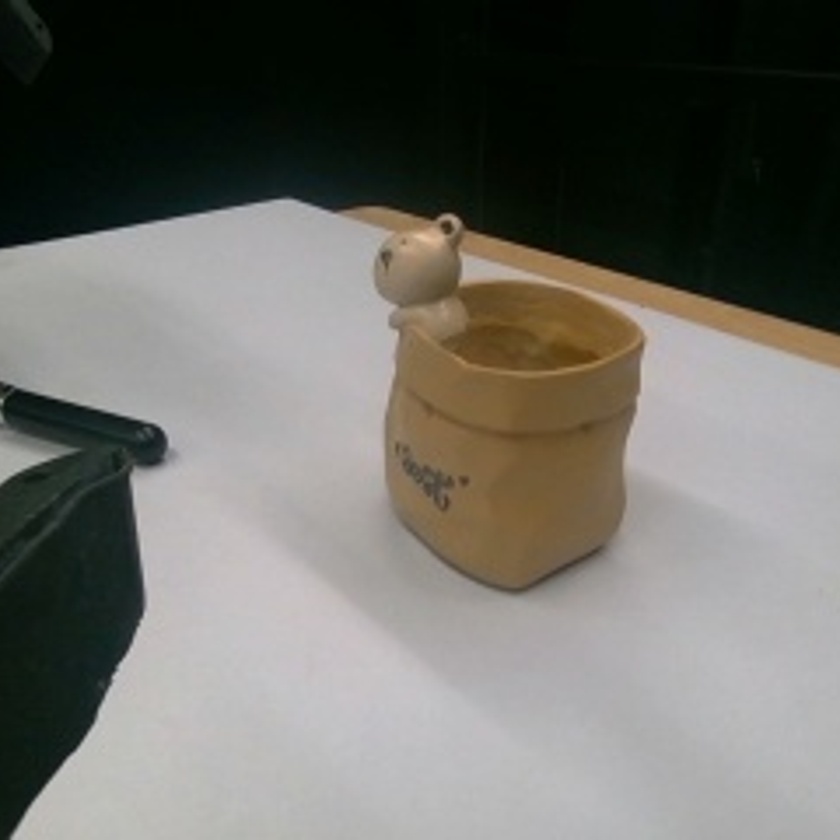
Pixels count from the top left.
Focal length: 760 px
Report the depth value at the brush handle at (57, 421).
I'd say 31.5 cm.
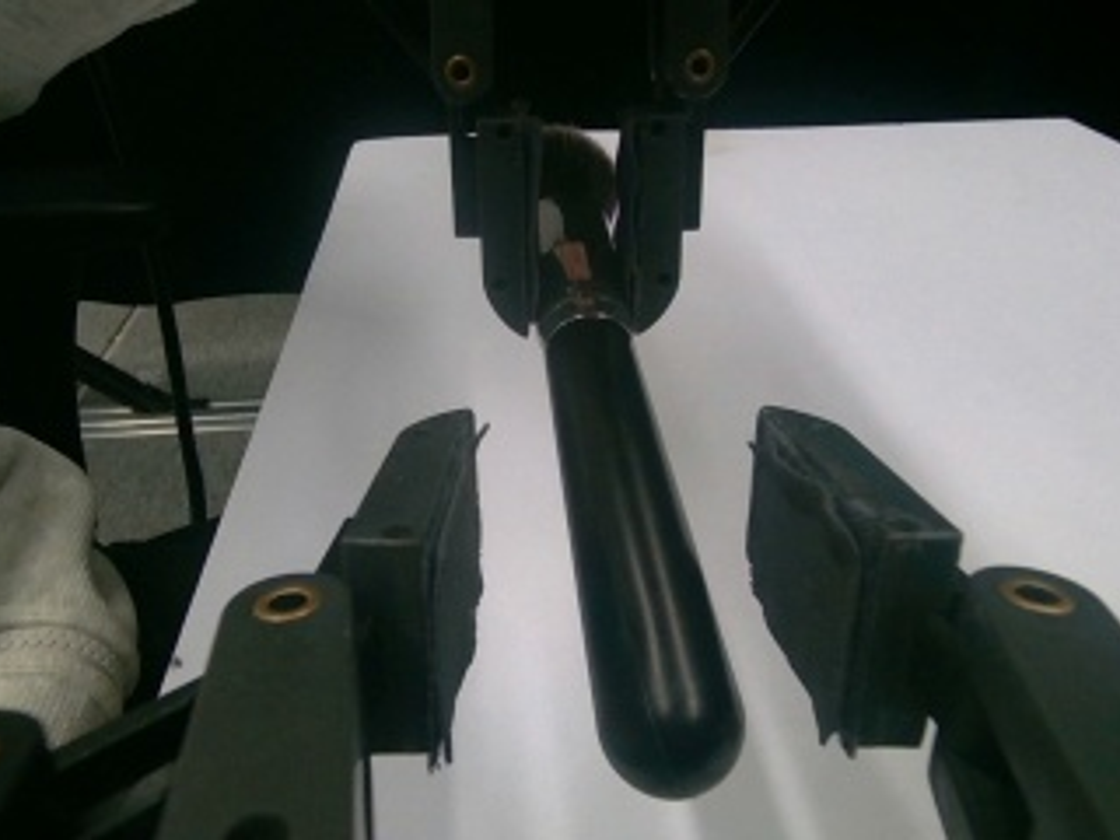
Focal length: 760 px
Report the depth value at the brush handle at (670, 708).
I'd say 7.1 cm.
